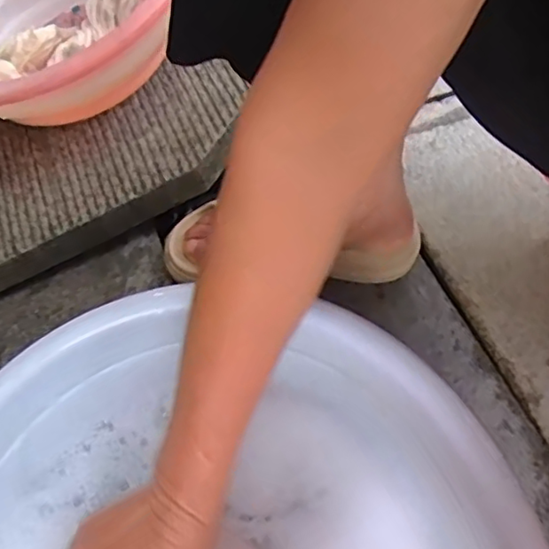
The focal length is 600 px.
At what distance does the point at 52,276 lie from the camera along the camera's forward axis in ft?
2.028

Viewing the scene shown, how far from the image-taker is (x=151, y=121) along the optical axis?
61.3 cm

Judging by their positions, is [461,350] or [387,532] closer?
[387,532]

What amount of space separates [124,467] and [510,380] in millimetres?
346

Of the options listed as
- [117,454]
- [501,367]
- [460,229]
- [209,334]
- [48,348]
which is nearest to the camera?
[209,334]

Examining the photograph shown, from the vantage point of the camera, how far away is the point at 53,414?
44.1 centimetres

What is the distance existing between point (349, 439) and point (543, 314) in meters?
0.268

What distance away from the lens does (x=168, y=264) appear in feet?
1.913

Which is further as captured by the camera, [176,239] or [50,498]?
[176,239]

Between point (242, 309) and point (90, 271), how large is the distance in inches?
13.64

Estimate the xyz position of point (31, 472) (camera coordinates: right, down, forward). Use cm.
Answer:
(-17.7, 14.2, 44.6)

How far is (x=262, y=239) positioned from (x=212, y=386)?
0.288 feet

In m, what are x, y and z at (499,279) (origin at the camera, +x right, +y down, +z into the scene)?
(0.223, 0.003, 0.613)

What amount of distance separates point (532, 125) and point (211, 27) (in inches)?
9.31

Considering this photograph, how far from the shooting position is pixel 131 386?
46.9 cm

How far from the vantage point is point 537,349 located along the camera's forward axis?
581 millimetres

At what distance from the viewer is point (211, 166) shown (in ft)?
1.948

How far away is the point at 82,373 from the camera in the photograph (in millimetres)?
437

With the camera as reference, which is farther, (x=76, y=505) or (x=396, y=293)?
(x=396, y=293)

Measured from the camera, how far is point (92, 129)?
0.626 m

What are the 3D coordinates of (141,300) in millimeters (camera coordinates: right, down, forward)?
(-94, 17, 425)

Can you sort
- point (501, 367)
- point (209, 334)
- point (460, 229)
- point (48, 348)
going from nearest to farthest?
1. point (209, 334)
2. point (48, 348)
3. point (501, 367)
4. point (460, 229)

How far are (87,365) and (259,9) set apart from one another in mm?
276
